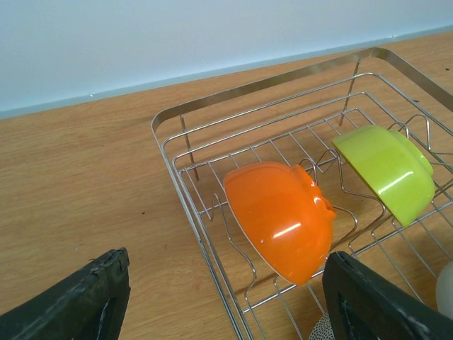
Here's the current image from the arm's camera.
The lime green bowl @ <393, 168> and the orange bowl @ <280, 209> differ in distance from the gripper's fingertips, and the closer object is the orange bowl.
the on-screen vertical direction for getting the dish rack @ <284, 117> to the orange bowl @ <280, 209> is down
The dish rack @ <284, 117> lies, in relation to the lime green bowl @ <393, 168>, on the left side of it in the image.
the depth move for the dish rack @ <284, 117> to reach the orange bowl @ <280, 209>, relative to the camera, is closer
